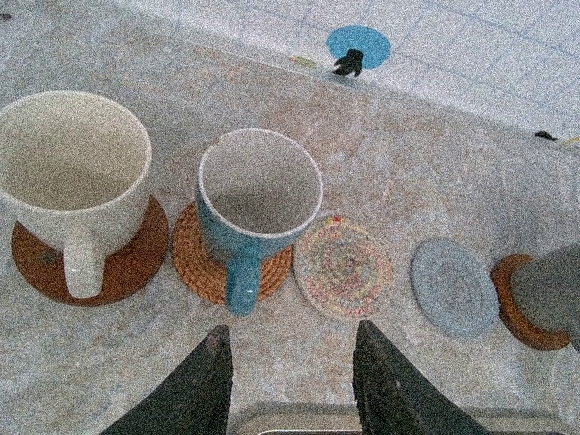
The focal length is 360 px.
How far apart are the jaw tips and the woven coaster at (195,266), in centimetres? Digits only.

21.4

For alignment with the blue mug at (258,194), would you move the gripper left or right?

left

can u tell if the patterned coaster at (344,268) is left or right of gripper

right

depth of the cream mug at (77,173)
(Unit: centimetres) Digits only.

25.6

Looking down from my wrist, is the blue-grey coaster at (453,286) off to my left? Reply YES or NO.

NO

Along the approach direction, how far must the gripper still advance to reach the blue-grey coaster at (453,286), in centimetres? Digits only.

22.9

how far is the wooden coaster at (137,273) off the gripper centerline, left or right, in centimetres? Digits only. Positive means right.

-11.9

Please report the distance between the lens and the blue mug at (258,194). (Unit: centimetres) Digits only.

29.7

